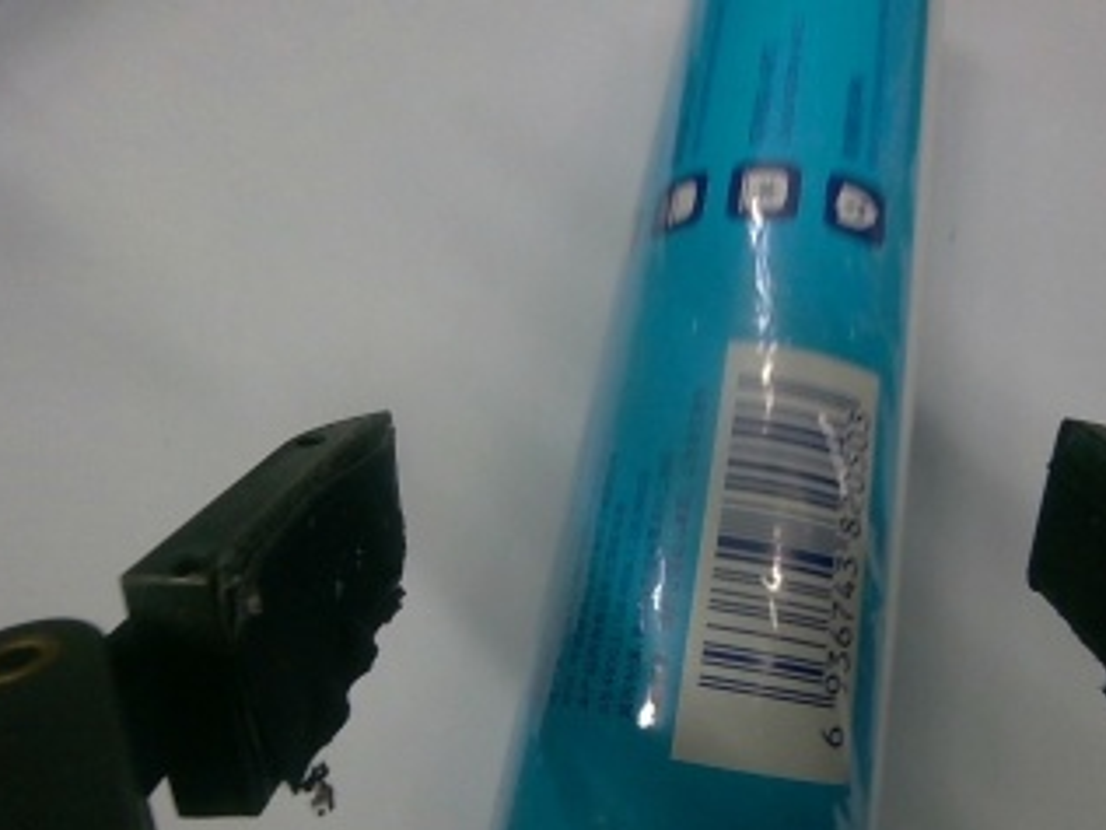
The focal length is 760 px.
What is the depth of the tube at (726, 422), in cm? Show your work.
Actual span ≈ 4.8 cm
Endpoints: (611, 401), (903, 454)
Span in the image = √((903 − 611)² + (454 − 401)²) = 297 px
Depth = focal length × actual span / span in the image = 760 × 4.8 / 297 = 12.3 cm
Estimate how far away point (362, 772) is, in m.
0.15
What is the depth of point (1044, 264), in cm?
18.8
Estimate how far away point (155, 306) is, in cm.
18.8
